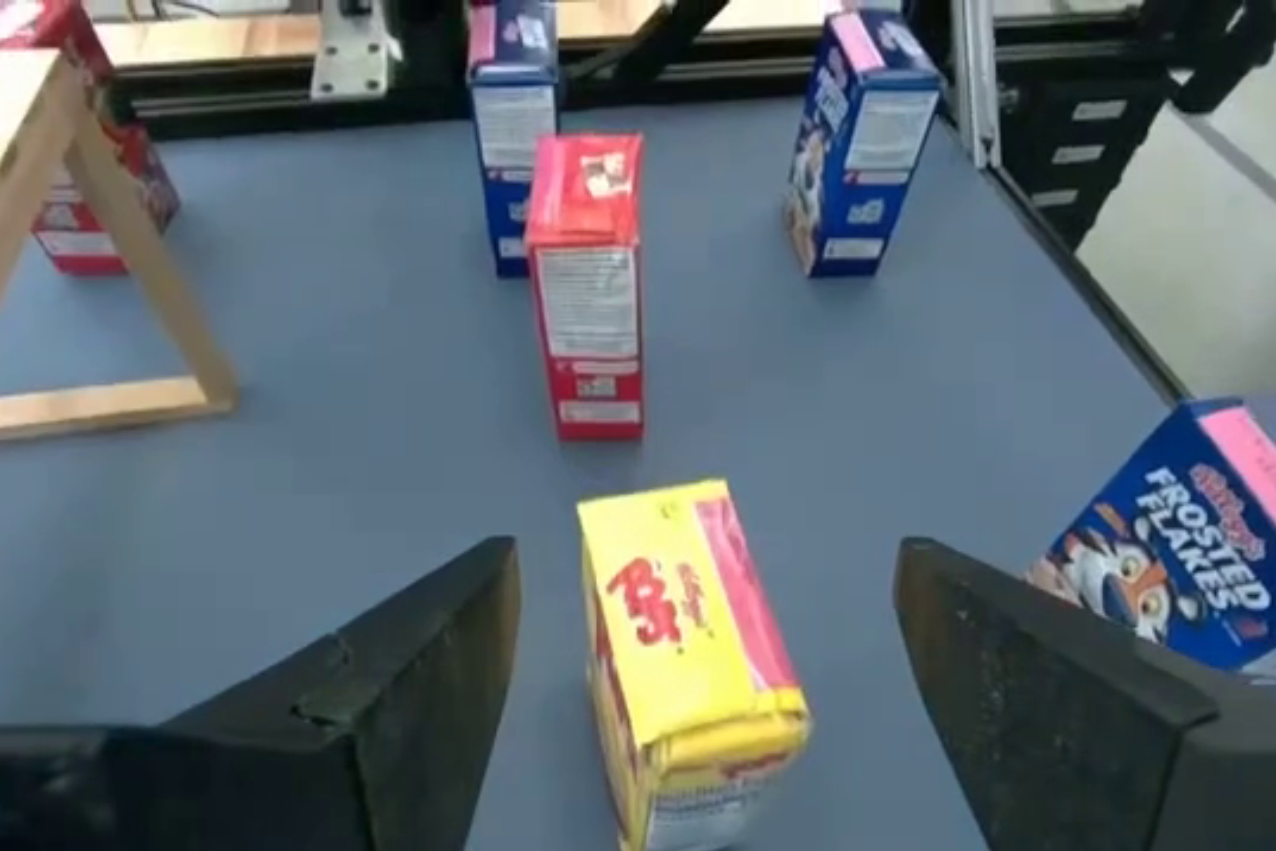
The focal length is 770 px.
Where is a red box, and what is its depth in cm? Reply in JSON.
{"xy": [583, 198], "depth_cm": 28.6}
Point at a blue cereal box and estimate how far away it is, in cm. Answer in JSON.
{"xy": [875, 84], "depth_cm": 35.8}
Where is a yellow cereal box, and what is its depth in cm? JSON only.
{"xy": [699, 709], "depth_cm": 16.9}
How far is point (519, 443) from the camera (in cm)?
36.6
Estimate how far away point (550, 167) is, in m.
0.297
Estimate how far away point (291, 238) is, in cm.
44.9
